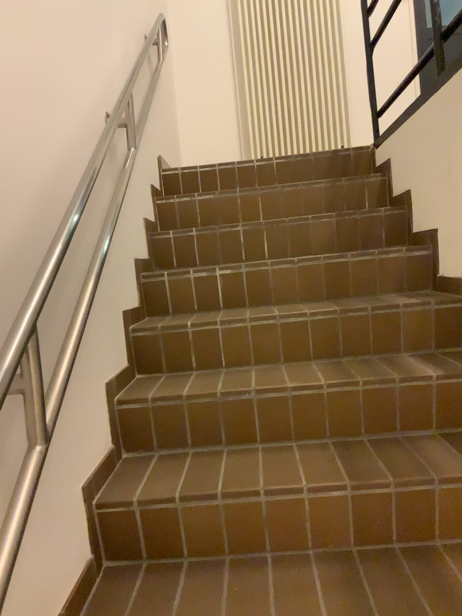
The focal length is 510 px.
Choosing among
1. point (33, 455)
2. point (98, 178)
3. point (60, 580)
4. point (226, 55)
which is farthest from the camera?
point (226, 55)

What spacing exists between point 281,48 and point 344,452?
3348mm

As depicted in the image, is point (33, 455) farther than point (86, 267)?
No

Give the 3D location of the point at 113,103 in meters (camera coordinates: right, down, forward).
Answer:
(-0.44, -0.75, 1.95)

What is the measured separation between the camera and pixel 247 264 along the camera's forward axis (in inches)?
84.5

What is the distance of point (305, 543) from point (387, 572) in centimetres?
20

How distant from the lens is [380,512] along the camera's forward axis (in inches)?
50.0

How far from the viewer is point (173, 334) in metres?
1.83

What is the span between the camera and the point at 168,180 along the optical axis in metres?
2.89

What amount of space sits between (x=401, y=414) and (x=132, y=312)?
0.99 m

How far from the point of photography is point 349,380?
153 centimetres

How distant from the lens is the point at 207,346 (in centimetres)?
182

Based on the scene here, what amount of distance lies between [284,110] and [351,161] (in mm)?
1295

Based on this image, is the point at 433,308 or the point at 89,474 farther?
the point at 433,308

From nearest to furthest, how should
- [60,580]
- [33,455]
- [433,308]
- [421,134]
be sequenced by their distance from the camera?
1. [33,455]
2. [60,580]
3. [433,308]
4. [421,134]

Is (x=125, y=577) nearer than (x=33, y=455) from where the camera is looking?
No

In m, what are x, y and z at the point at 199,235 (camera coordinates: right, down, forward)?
(-0.14, -0.30, 2.37)

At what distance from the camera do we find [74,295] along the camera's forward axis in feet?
4.05

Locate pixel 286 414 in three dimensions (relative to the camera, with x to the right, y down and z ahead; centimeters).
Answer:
(17, 34, 153)

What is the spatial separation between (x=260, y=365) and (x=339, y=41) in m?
2.98

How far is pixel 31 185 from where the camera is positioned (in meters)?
1.10

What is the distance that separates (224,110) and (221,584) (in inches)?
140

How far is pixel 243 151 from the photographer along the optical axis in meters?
3.99
